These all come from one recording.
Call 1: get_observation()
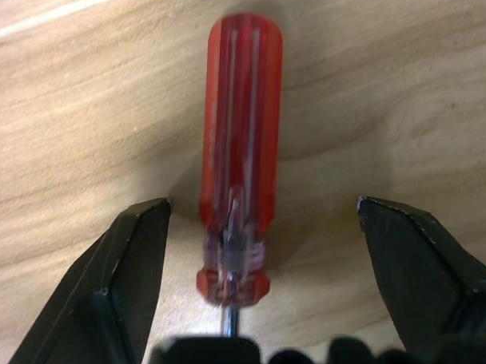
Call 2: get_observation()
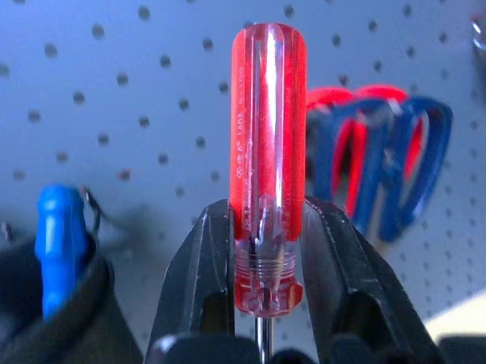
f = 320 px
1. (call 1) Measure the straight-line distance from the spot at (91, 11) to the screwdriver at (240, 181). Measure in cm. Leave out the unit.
8.1
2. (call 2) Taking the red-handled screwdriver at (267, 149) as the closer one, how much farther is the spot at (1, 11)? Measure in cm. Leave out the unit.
5.0
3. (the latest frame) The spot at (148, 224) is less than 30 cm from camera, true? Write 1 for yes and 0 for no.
1
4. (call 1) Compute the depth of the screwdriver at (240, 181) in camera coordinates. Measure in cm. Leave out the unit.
9.1
